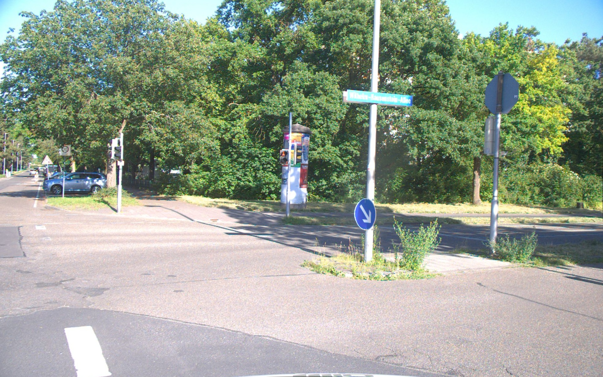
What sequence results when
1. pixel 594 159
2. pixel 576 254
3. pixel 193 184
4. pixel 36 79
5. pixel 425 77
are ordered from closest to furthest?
pixel 576 254, pixel 36 79, pixel 425 77, pixel 193 184, pixel 594 159

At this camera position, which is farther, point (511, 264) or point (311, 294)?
point (511, 264)

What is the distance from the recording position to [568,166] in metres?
44.3

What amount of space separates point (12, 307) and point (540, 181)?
4699 centimetres

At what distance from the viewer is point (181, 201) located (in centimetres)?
2912

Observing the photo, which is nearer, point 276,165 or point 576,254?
point 576,254

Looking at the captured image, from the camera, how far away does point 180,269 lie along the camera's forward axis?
863 cm

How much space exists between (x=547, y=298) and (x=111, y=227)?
1225cm

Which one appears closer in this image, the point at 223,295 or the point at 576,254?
the point at 223,295

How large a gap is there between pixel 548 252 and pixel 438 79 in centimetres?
2018

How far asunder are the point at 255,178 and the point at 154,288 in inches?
1035

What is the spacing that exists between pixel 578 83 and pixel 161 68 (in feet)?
149

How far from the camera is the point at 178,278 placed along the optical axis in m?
7.84

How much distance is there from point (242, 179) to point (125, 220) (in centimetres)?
1473

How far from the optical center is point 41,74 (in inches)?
1057

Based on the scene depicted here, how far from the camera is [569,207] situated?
42.0 metres

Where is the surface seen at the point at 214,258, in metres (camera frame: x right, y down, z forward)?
(-1.78, 1.35, 9.81)

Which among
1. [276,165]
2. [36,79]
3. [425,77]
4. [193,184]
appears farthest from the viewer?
[193,184]

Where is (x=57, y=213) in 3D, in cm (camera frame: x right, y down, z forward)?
(-984, 107, 2009)

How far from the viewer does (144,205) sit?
25.2 metres

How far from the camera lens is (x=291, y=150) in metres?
21.5

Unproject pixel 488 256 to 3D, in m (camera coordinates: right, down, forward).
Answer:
(4.21, 1.57, 11.74)

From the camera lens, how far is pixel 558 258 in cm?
1158
